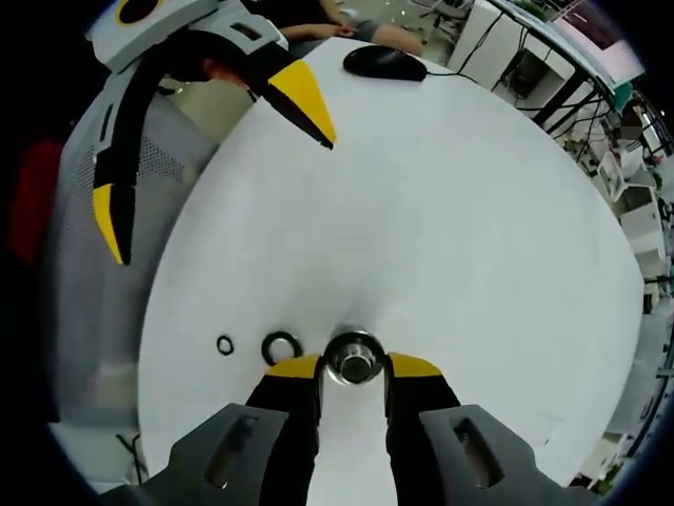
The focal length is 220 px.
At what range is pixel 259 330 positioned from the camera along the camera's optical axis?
170 mm

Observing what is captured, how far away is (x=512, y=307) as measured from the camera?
175mm

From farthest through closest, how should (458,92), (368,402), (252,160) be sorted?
(458,92) > (252,160) > (368,402)

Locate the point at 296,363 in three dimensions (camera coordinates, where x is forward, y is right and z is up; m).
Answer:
(0.090, -0.021, -0.047)

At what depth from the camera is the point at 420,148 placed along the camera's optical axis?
198 mm

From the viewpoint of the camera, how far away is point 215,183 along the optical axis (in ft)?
0.62

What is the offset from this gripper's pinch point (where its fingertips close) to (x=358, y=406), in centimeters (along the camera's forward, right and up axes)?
(3.6, 0.8, -6.5)

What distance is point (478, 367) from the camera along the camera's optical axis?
0.17 m

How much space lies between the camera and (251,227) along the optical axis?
183 mm

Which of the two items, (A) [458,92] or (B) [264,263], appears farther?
(A) [458,92]

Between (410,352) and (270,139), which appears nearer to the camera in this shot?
(410,352)

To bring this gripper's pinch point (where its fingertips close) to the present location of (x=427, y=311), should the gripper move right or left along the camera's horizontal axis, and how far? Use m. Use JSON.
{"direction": "right", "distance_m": 0.065}

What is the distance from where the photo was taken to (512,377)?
0.16 metres

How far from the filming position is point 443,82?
219 millimetres

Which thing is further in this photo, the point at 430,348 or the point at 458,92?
the point at 458,92

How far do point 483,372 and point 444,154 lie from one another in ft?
0.73

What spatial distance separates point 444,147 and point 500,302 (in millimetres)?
168

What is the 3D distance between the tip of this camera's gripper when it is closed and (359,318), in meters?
0.05

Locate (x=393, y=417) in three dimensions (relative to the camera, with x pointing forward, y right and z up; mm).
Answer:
(63, 17, -56)

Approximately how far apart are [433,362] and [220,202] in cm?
24.3

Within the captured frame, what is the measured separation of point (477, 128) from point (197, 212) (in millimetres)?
333

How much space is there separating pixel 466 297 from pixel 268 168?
218 mm

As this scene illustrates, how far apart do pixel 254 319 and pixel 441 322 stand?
6.24 inches

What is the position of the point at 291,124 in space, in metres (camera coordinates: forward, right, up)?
(0.201, -0.056, 0.141)

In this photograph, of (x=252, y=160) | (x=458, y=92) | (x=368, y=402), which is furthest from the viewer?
(x=458, y=92)

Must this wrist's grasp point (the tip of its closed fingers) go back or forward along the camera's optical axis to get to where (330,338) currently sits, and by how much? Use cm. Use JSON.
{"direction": "forward", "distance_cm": 4.5}

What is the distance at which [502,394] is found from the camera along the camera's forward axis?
0.528ft
